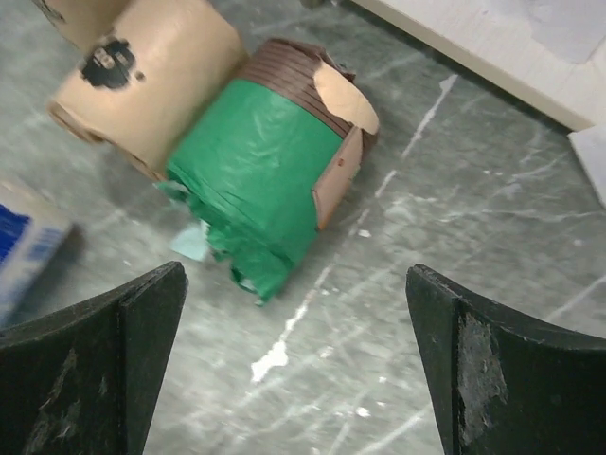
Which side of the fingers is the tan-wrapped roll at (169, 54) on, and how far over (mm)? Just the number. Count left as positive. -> 95
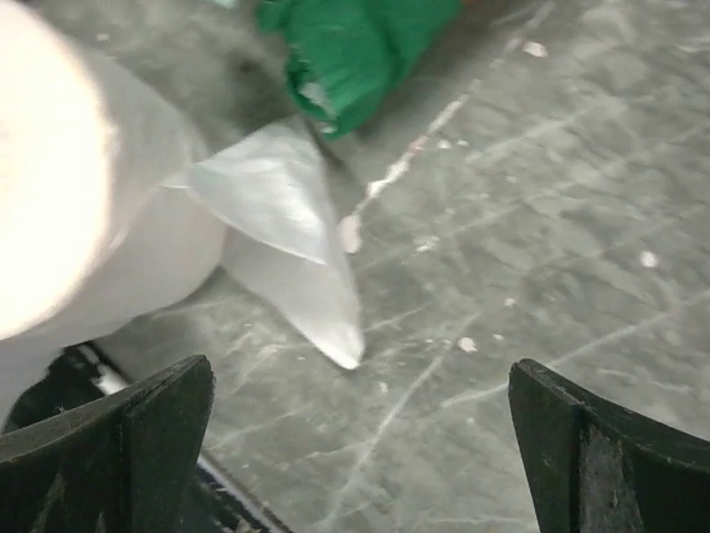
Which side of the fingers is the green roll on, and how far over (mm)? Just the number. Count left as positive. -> 7
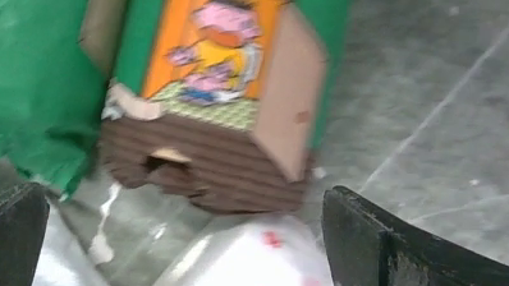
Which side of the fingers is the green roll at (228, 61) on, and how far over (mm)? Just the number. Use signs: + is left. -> -13
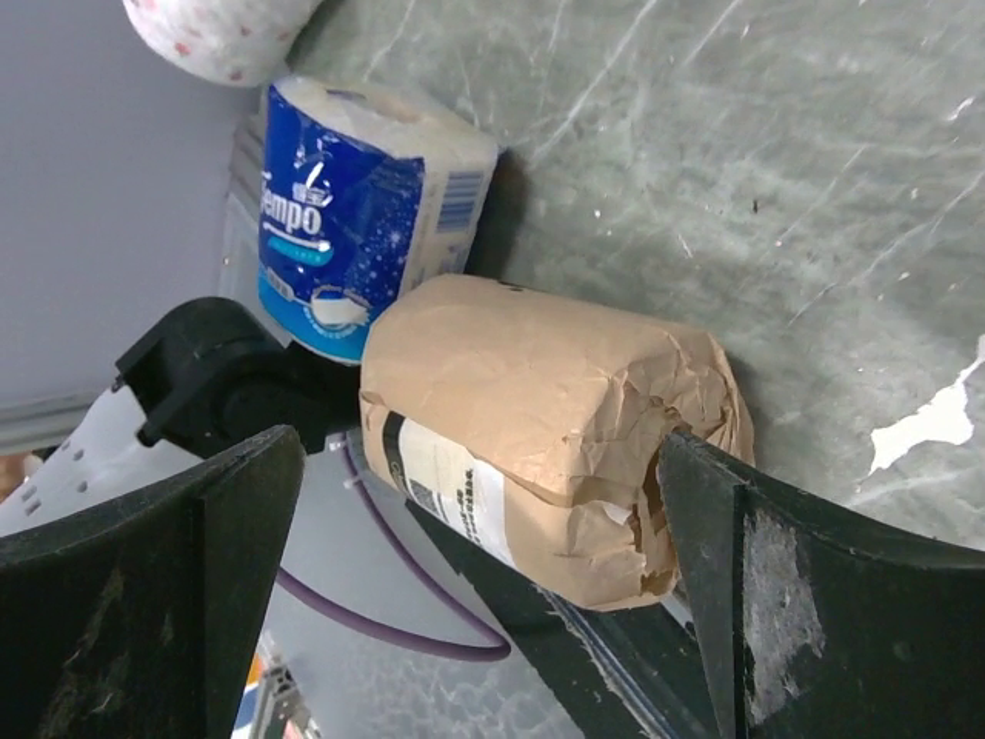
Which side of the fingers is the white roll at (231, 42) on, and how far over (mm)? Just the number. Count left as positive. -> 173
